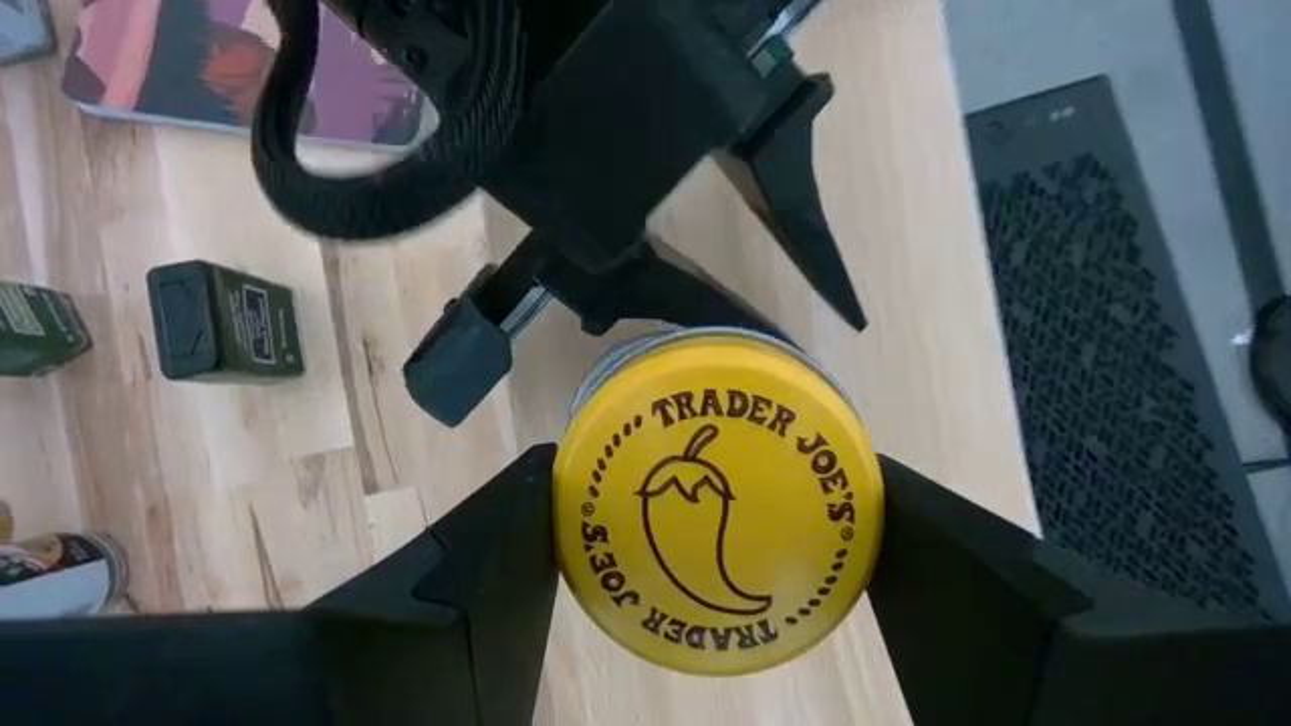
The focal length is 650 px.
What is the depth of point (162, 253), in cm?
40.7
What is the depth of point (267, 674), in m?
0.035
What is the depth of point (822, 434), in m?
0.086
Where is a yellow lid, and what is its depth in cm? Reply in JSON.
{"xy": [719, 495], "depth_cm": 8.8}
